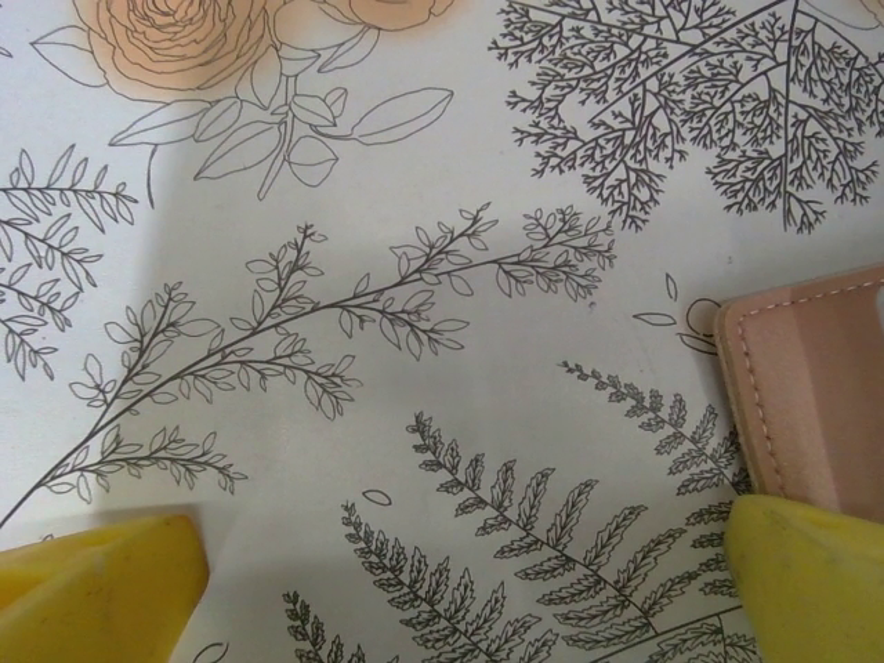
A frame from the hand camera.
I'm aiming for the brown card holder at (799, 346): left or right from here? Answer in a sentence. I'm going with right.
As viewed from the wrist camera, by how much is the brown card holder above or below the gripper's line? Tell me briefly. Around 1.1 inches up, I think.
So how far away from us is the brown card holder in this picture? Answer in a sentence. I'd estimate 3.7 inches.
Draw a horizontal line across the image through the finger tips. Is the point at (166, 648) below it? Yes.
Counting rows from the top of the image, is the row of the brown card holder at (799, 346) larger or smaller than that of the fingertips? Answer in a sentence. The row number is smaller for the brown card holder at (799, 346).
